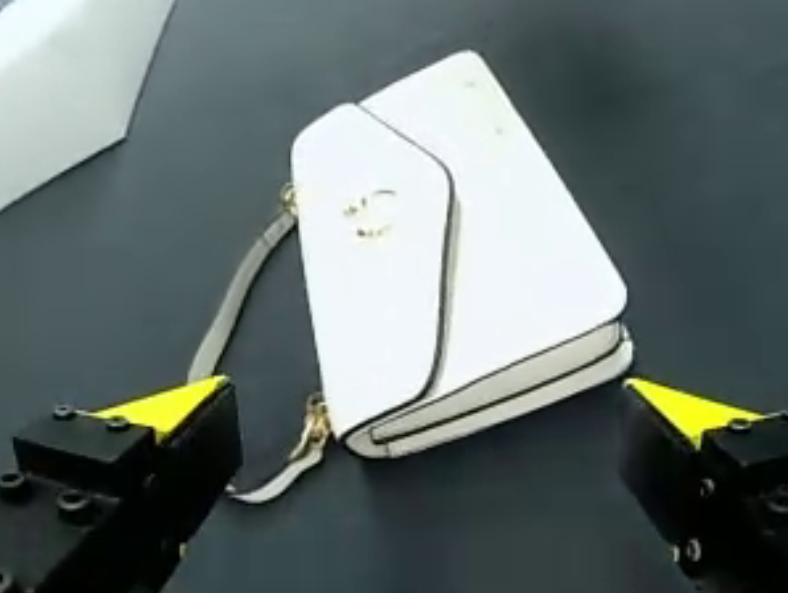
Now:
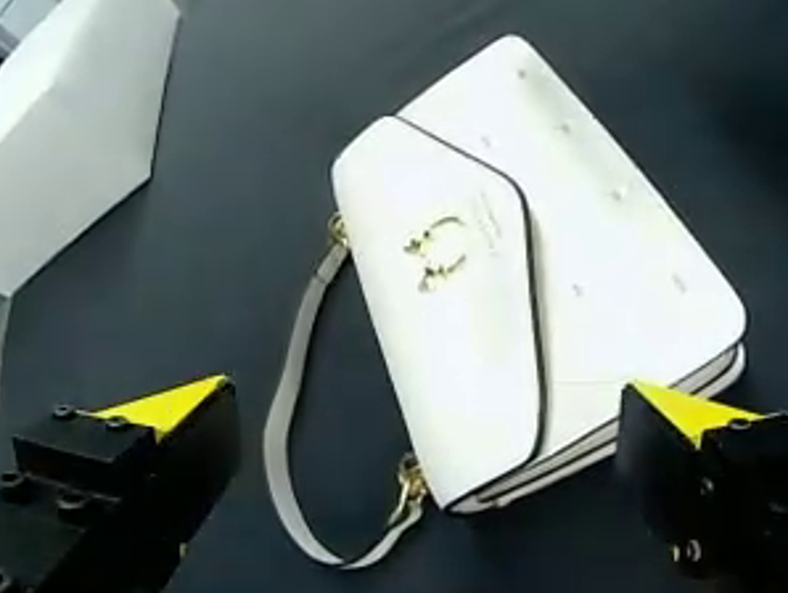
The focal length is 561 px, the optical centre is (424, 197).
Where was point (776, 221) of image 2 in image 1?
[681, 239]
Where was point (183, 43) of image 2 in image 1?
[175, 22]
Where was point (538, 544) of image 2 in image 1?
[424, 496]
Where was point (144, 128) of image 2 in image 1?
[126, 91]
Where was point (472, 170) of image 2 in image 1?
[412, 154]
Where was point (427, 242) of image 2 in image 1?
[362, 208]
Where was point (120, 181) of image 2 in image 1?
[95, 136]
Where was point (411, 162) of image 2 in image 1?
[362, 142]
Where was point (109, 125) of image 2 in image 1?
[96, 83]
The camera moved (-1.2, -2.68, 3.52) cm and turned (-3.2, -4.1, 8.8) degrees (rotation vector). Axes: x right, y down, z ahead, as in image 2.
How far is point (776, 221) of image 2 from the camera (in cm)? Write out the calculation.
In image 1: (681, 239)
Lens distortion: too large to triangulate
Depth ≈ 23.3 cm
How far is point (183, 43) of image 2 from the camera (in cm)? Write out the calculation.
In image 1: (175, 22)
Lens distortion: too large to triangulate
Depth ≈ 69.1 cm
